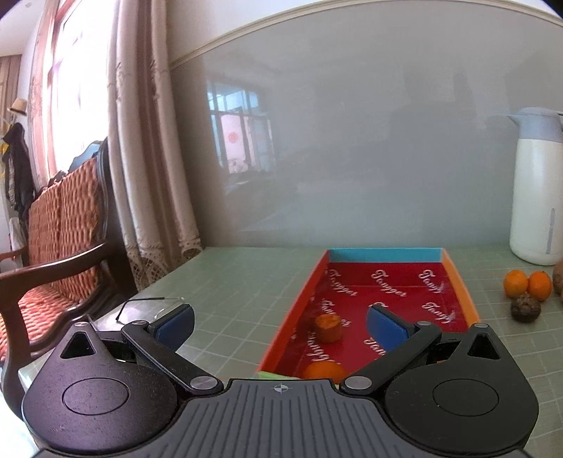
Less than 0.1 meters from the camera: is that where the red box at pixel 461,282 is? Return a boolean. false
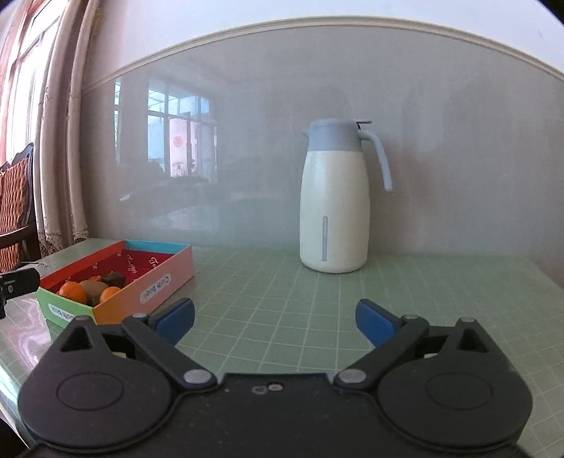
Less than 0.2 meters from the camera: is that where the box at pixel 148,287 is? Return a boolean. false
